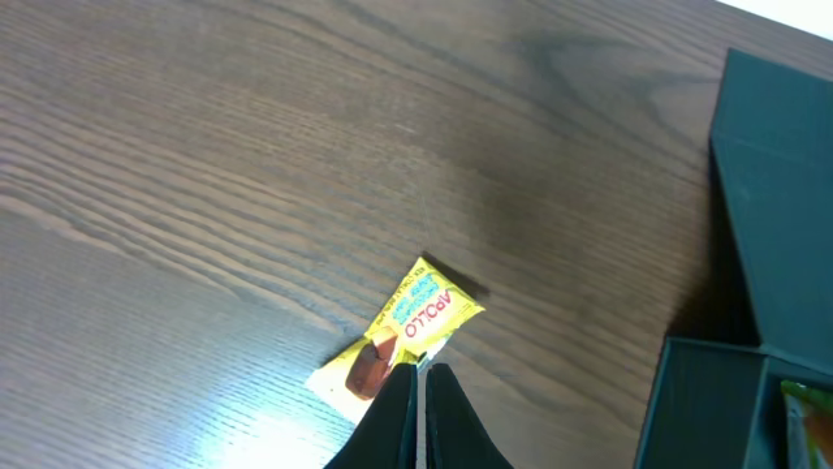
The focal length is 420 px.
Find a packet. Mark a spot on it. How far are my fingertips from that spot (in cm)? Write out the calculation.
Where the fingertips would meet: pixel (415, 384), depth: about 9.5 cm
Packet: pixel (430, 306), depth: about 28.4 cm
Ahead = object depth - fingertip depth = 28.4 - 9.5 = 18.9 cm
Right of the fingertips: about 0.8 cm
Down from the fingertips: about 1.4 cm
Total distance = sqrt(ahead^2 + right^2 + down^2) = sqrt(18.9^2 + 0.8^2 + 1.4^2) = 19.0 cm
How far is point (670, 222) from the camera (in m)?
0.313
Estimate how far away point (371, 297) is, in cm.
29.4
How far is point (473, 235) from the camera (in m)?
0.304
